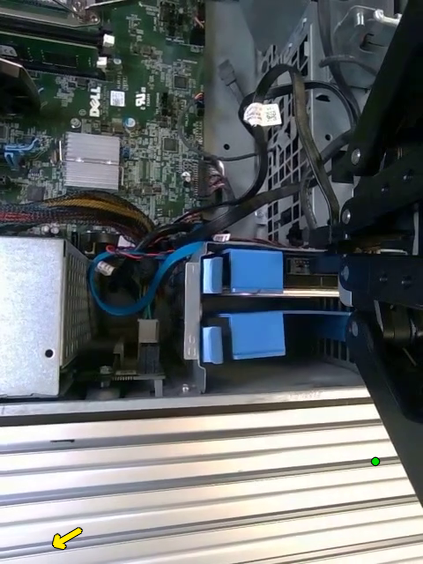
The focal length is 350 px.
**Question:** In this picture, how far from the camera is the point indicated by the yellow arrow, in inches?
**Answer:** 11.0 inches.

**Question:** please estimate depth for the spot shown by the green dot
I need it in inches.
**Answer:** 13.7 inches.

